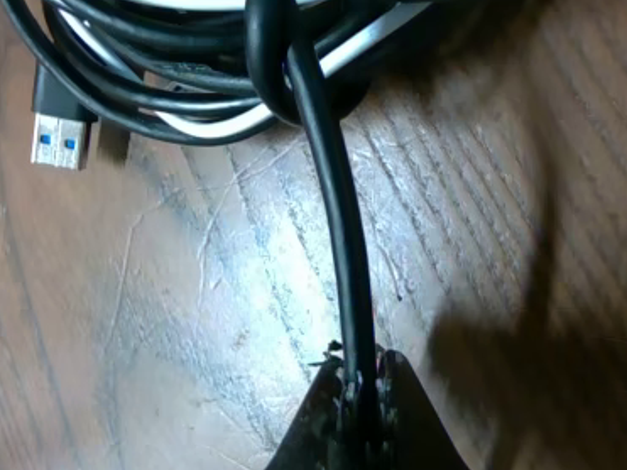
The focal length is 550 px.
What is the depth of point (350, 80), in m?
0.104
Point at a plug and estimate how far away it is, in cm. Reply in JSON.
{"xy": [63, 117], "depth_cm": 13.5}
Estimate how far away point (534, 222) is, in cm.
10.0
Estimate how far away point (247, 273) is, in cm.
12.7
